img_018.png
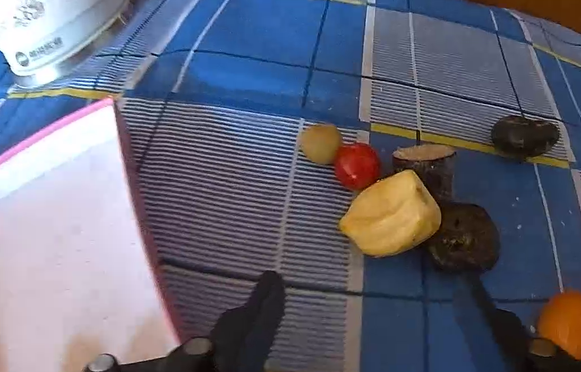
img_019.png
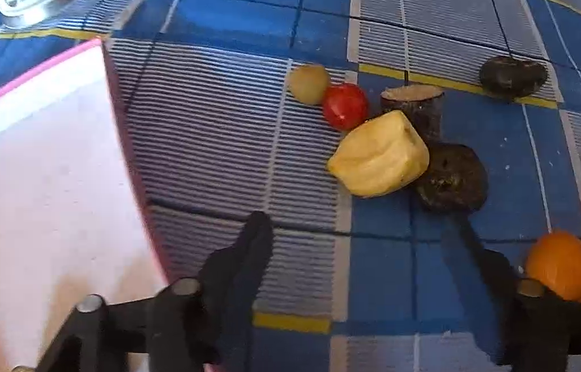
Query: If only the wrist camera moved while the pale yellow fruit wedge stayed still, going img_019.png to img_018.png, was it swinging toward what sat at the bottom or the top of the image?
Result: the top
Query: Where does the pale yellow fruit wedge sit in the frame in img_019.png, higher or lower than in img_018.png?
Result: higher
